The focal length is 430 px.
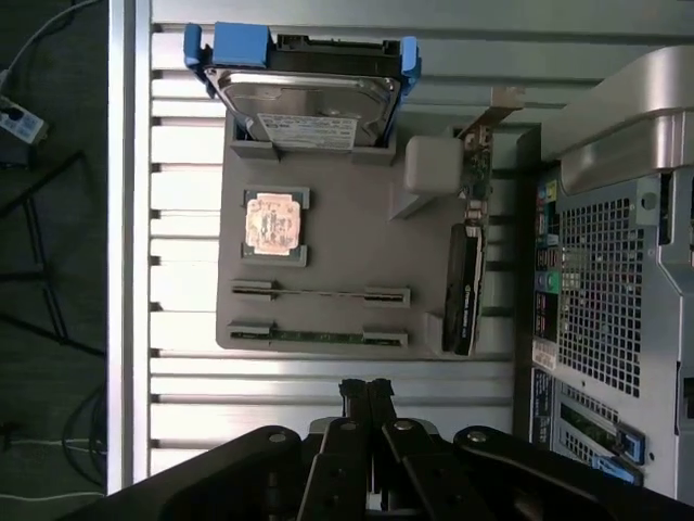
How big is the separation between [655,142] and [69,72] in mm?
1426

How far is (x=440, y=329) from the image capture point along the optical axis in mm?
325

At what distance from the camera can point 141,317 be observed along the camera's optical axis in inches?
14.48

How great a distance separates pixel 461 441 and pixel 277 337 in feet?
0.844

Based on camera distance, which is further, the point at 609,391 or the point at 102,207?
the point at 102,207

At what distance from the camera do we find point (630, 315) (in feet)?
0.785

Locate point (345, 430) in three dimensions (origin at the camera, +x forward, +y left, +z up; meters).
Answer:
(0.106, 0.000, -0.041)

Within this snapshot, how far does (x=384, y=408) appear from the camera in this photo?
0.428ft

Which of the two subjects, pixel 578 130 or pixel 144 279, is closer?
pixel 578 130

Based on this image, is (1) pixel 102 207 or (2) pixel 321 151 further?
(1) pixel 102 207

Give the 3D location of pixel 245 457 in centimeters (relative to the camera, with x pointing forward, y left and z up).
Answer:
(9.1, 2.1, -4.1)

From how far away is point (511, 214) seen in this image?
1.205 feet

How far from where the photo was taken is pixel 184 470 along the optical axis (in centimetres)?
8.5

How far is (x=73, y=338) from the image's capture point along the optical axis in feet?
3.896

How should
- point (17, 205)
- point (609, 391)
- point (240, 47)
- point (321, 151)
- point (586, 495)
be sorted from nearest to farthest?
1. point (586, 495)
2. point (240, 47)
3. point (609, 391)
4. point (321, 151)
5. point (17, 205)

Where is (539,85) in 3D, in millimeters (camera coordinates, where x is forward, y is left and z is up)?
(367, -168, 156)

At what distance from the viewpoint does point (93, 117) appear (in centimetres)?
118.1

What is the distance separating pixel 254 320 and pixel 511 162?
25.8 cm

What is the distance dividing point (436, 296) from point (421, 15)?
0.242 metres

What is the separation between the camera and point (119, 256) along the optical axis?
1.200 ft

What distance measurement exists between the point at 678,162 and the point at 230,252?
30.3 cm

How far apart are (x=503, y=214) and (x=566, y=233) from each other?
2.71 inches

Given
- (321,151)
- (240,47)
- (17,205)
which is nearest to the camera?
(240,47)
